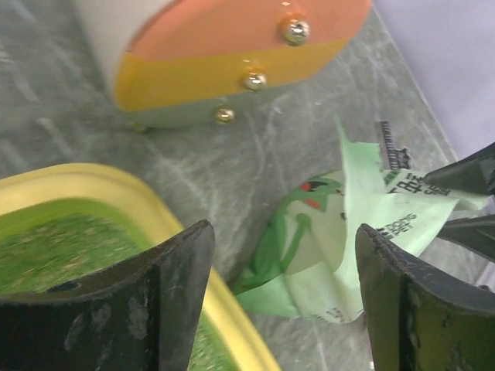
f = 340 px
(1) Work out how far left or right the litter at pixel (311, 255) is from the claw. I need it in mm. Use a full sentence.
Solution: Measured left/right from the fingertips, the litter at pixel (311, 255) sits 19 millimetres to the right.
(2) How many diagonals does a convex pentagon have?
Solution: A convex pentagon has five diagonals.
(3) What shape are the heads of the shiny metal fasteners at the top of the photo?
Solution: They are round.
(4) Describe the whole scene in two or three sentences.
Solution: A crumpled green and whitish wrapper lies on a grey surface, with black gripper fingers reaching in from the bottom and more dark finger-like parts touching it from the right. At the lower left is a green area with a raised yellow rim. At the top is an orange and yellowish part with shiny round metal fasteners.
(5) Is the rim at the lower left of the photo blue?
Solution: No, the rim is yellow.
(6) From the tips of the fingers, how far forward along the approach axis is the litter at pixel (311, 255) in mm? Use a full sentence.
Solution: Looking down the gripper's axis, the fingertips are behind the litter at pixel (311, 255) by 74 millimetres.
